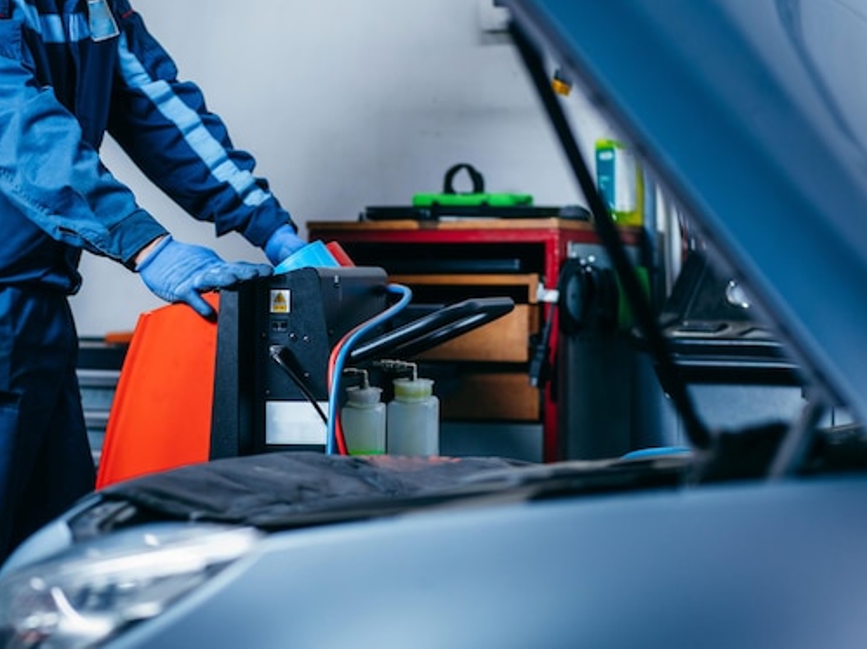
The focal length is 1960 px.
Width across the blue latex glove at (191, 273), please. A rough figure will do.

I'd estimate 0.1 metres.

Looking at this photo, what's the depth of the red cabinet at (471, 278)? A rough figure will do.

It's roughly 4.0 metres from the lens.

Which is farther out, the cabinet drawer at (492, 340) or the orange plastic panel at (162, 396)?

The cabinet drawer is more distant.

